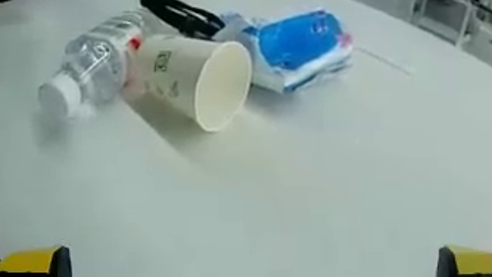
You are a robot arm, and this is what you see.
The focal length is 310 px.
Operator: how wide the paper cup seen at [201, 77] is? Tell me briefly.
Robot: 6cm
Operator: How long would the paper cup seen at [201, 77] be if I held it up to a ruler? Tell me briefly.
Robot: 10cm or so.
